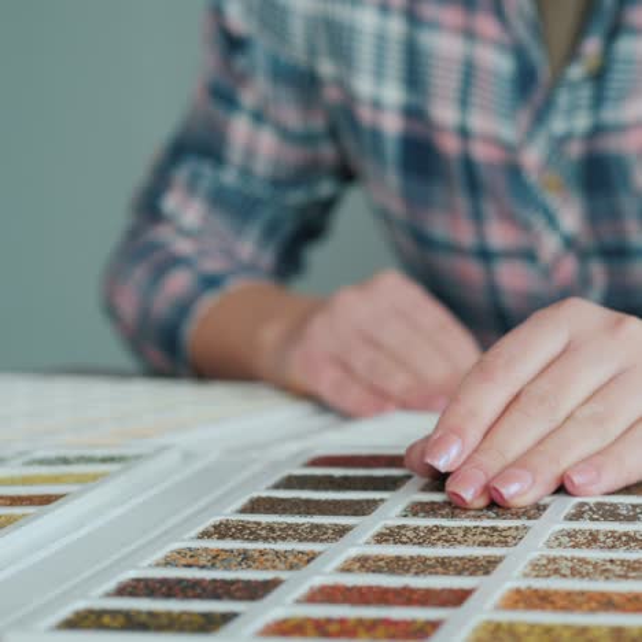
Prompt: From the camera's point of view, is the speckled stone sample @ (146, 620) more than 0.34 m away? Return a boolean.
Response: true

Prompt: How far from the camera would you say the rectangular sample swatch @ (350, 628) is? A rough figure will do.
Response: approximately 0.55 m

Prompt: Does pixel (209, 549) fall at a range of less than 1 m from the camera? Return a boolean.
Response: true

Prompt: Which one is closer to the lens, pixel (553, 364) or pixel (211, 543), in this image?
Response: pixel (211, 543)

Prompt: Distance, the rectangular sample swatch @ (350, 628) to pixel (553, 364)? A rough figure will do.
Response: approximately 0.23 m

